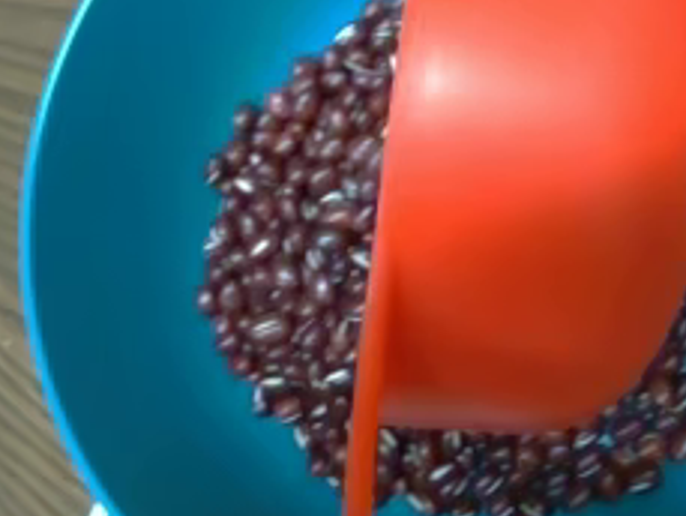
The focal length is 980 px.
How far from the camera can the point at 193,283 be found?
22.2 centimetres

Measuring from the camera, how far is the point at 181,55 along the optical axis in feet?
0.696

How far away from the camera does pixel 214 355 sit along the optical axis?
220 mm

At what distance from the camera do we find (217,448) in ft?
0.671

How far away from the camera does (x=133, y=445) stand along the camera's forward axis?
18.8 cm

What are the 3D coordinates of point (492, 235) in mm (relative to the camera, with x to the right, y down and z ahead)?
(15, -2, 100)

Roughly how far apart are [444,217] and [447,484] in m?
0.119

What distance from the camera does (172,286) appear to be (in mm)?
217

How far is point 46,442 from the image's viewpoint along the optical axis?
0.979 feet

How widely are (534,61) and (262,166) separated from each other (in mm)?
130

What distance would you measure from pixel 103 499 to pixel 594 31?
4.73 inches

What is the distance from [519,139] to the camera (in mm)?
98

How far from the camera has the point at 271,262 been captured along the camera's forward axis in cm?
21.8

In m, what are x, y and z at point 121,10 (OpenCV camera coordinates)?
(-0.044, -0.049, 0.197)

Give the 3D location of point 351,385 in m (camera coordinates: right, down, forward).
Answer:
(0.002, 0.028, 0.210)

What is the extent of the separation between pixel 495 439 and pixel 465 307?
0.109m

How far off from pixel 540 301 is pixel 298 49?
14.2 cm

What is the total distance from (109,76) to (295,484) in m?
0.094
